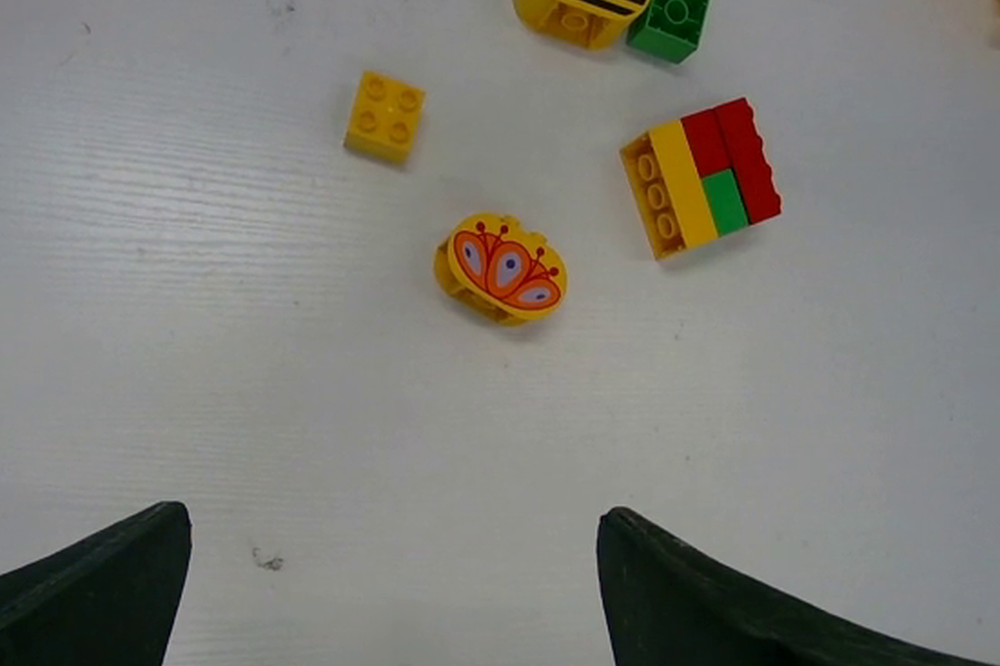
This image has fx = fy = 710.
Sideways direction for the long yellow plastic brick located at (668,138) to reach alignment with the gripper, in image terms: left.
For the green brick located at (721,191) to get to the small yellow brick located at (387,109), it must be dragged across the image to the left.
